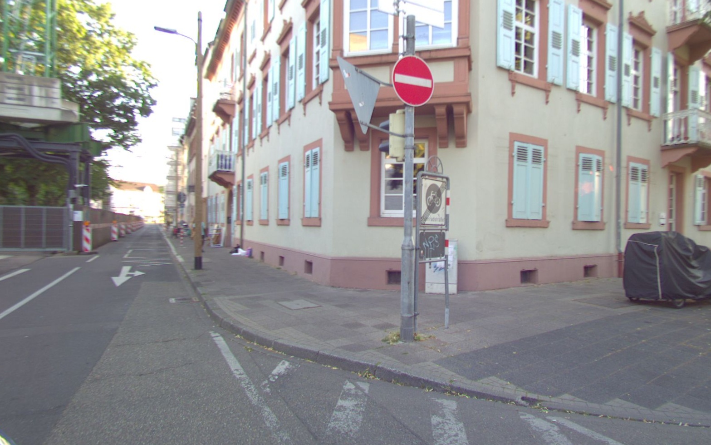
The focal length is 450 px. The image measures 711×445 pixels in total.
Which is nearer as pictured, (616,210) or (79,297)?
(79,297)

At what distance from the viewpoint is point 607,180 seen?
38.0 feet

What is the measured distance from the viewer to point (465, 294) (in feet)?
28.3

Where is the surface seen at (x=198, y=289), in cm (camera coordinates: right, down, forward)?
(-340, 141, 981)

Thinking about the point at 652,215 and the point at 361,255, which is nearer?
the point at 361,255

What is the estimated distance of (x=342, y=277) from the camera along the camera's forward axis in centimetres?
956

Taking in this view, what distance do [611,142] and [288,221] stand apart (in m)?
8.84

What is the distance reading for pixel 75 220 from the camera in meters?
19.9

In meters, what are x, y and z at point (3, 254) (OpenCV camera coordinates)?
(-14.80, 1.28, 19.20)

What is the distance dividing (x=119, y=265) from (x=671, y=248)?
15.7 m

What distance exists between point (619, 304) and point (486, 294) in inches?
87.7

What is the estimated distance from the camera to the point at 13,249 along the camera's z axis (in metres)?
19.2

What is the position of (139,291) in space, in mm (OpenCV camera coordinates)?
(-4843, 1493, 10177)

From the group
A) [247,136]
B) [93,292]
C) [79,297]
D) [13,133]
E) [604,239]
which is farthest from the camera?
[13,133]

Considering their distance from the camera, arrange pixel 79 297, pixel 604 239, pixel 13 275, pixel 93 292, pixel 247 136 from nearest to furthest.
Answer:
pixel 79 297
pixel 93 292
pixel 604 239
pixel 13 275
pixel 247 136

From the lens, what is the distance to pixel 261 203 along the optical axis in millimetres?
16060

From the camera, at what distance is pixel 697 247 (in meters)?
7.99

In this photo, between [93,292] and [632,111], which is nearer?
[93,292]

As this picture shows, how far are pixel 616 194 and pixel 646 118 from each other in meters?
2.68

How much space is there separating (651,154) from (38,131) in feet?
95.1

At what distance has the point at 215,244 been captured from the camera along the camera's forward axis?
26.3 m

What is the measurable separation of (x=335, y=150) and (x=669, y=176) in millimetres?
10751

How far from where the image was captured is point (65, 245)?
1988 cm
